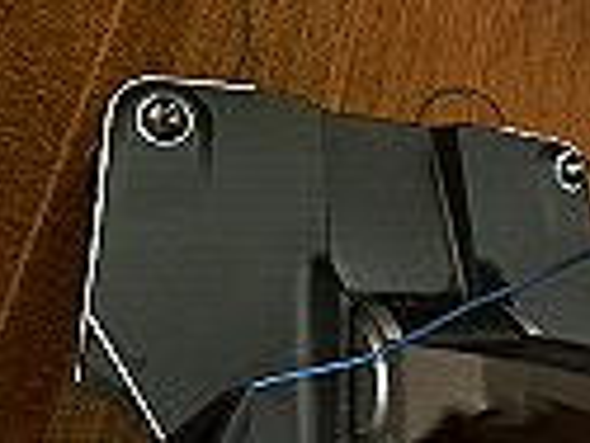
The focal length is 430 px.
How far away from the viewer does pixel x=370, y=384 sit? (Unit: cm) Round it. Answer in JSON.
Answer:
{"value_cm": 35}
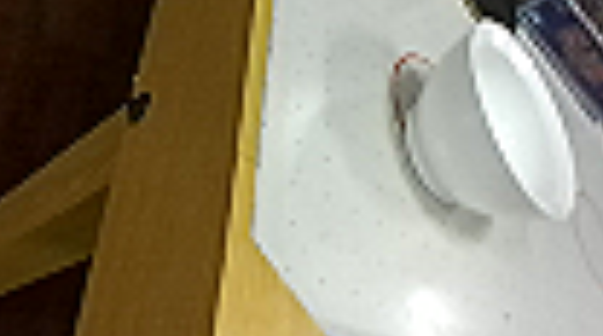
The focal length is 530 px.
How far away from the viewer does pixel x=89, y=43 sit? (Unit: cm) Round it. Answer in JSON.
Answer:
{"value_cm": 114}
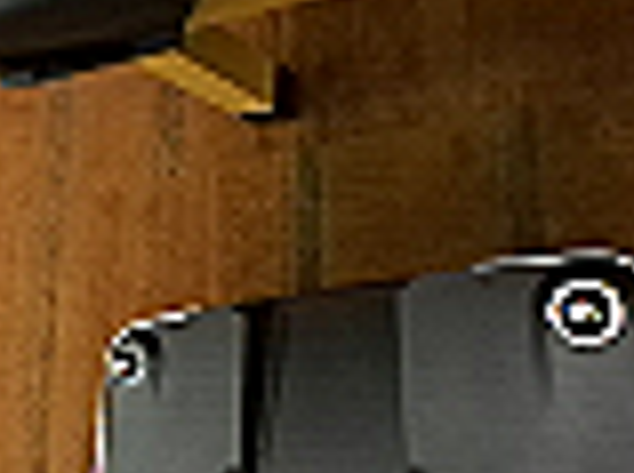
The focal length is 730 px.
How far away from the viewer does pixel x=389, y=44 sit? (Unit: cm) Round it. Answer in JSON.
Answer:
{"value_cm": 110}
